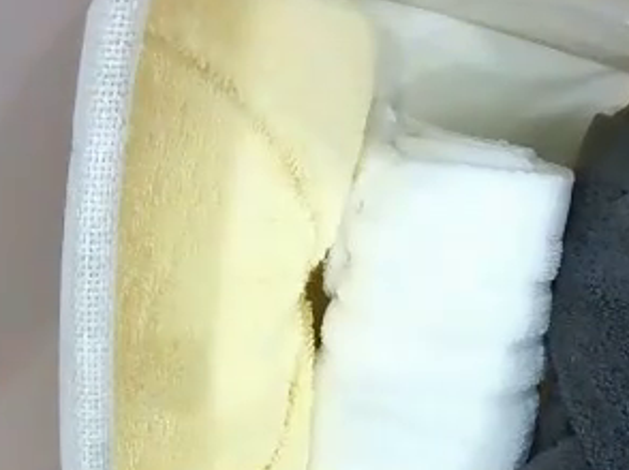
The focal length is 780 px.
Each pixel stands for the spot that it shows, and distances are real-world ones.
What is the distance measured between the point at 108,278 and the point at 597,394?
15.8cm

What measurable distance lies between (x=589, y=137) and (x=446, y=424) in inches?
4.20

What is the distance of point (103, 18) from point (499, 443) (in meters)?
0.18

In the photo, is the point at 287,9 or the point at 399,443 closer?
the point at 287,9

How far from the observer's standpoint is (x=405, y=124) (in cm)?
26.1

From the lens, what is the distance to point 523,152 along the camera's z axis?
0.773 ft

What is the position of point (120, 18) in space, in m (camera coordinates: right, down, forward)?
(-0.035, -0.039, 0.134)

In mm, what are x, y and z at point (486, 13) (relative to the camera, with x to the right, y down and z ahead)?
(58, -78, 259)

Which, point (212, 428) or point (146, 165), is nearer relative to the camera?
point (146, 165)

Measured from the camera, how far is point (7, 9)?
25.1 cm

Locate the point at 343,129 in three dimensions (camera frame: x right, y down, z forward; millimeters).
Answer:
(8, -31, 223)

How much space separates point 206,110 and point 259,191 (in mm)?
27

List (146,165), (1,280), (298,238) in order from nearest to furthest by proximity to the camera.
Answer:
(146,165)
(298,238)
(1,280)

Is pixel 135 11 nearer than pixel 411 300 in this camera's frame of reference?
Yes

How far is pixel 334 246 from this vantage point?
0.24m

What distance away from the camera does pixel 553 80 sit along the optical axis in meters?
0.29

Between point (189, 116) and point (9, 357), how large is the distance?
0.14m

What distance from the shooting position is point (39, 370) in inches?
11.12

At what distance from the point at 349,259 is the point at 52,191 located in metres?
0.11

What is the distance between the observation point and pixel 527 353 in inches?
9.41

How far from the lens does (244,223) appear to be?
21.2 centimetres

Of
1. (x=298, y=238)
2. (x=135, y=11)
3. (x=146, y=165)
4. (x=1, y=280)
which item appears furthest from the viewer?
(x=1, y=280)

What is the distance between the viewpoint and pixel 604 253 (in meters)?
0.23
